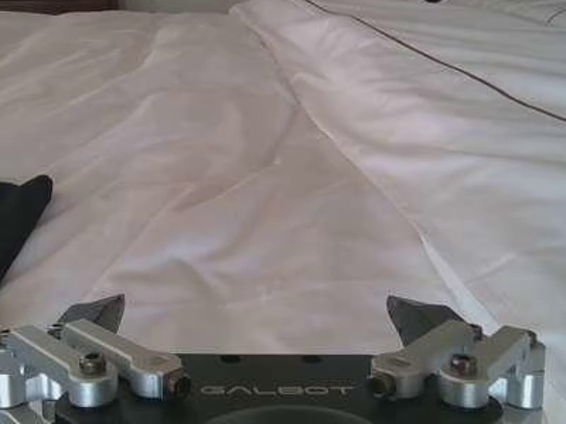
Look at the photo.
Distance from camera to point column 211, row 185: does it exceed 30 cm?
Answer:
yes
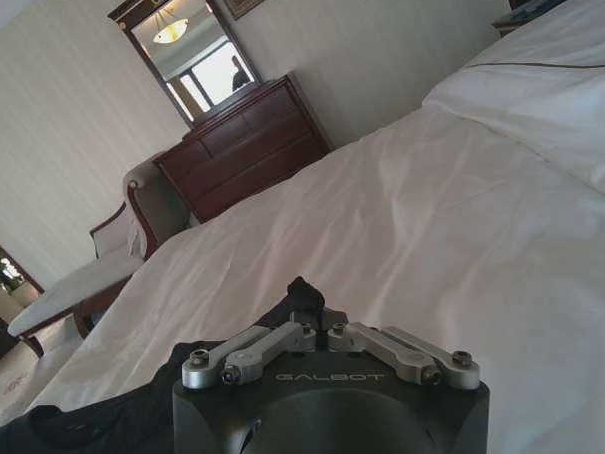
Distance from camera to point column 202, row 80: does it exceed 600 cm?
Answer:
no
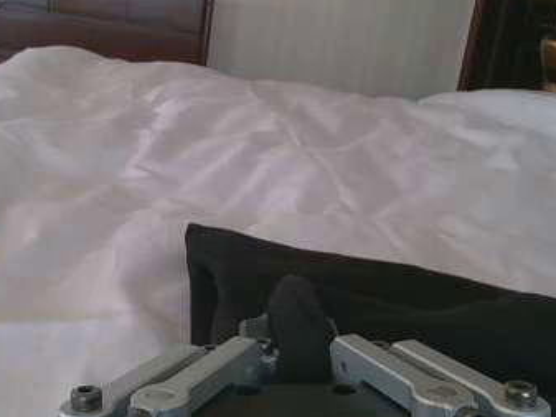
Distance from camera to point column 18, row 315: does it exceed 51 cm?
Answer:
no
